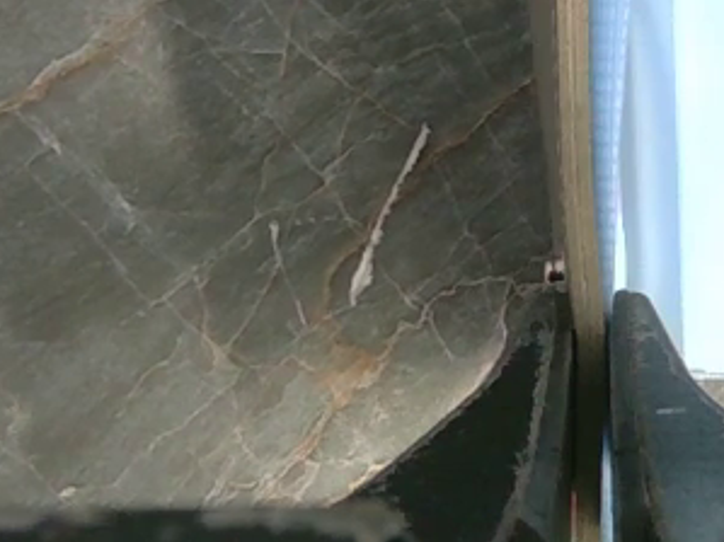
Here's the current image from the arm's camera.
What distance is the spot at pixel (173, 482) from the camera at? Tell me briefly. The camera sees the spot at pixel (173, 482) at a depth of 19.1 cm.
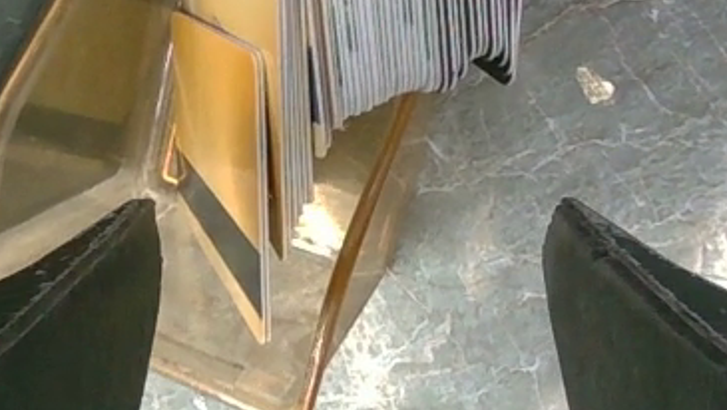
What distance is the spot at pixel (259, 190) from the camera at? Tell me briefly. The camera sees the spot at pixel (259, 190) at a depth of 15.1 cm.
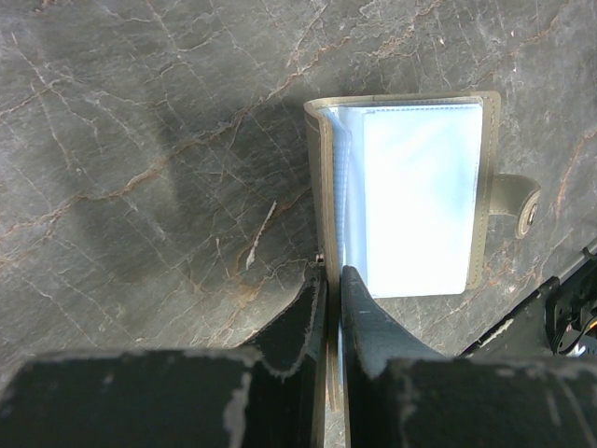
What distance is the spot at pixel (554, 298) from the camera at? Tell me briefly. The camera sees the spot at pixel (554, 298) at a depth of 35.7 cm.
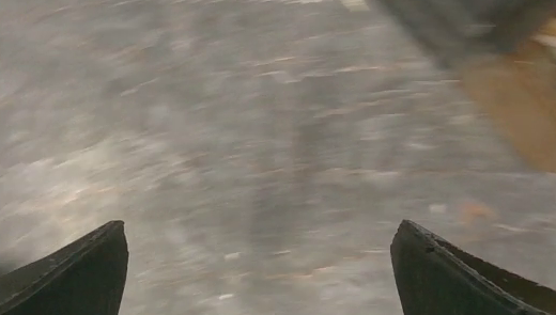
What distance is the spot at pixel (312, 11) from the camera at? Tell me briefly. The camera sees the spot at pixel (312, 11) at a depth of 26.4 cm.
